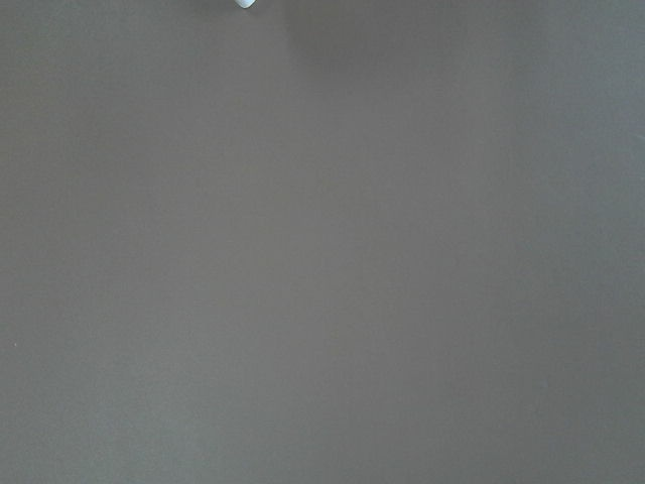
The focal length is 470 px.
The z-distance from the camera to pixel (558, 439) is 0.354 metres.
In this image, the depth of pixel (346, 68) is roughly 0.335 metres.
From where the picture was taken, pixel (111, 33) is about 0.344 metres away.
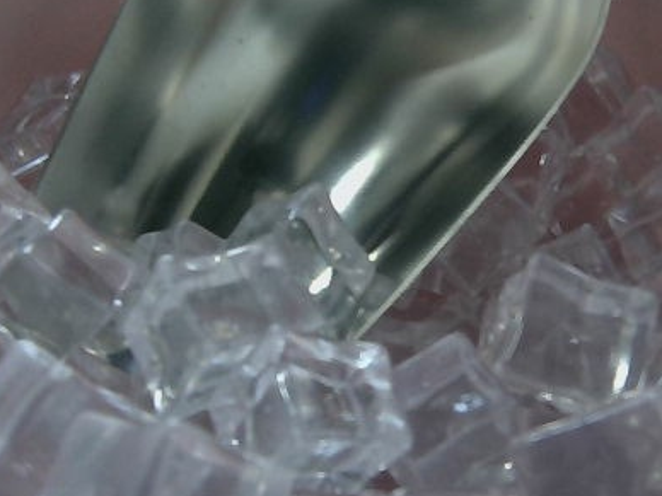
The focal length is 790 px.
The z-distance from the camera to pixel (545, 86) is 0.165 metres.
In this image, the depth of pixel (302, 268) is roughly 0.156 metres.
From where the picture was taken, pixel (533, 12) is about 0.166 metres away.
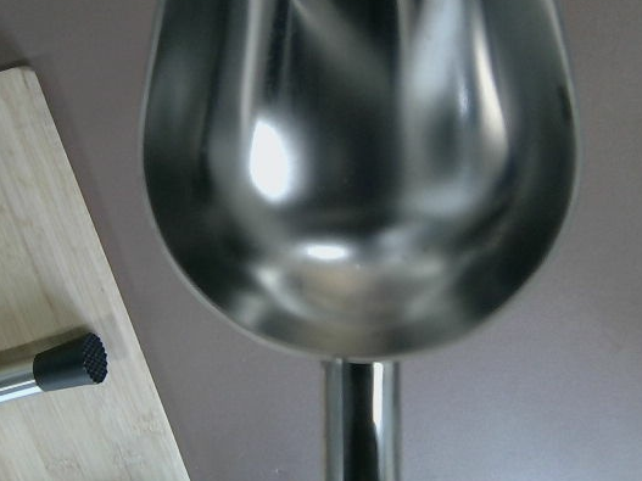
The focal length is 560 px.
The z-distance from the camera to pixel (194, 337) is 0.387 metres.
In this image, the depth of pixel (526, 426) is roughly 0.430 metres.
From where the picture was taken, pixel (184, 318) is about 0.382 metres away.
